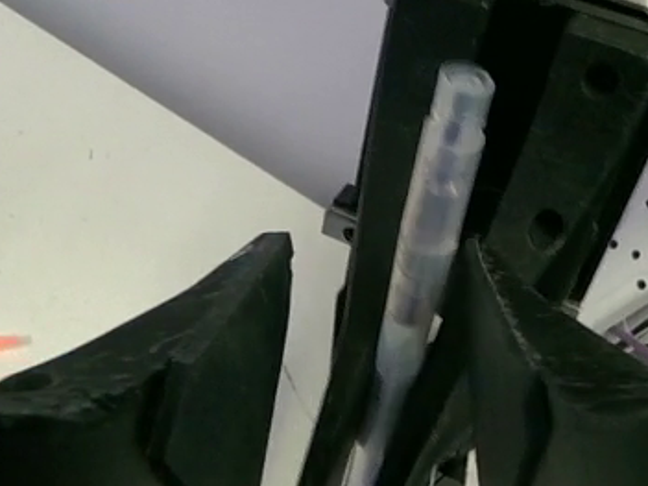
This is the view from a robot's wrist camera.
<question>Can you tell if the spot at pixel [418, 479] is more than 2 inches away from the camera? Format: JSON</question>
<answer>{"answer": true}</answer>
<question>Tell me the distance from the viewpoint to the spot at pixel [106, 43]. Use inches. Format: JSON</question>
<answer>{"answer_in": 33.2}</answer>
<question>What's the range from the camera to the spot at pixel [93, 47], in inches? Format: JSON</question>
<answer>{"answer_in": 33.4}</answer>
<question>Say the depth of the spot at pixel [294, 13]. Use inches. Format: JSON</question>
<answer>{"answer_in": 30.0}</answer>
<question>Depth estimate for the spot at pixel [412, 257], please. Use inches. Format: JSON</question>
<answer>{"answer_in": 5.1}</answer>
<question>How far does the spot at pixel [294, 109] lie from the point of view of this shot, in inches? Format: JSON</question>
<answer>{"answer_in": 32.9}</answer>
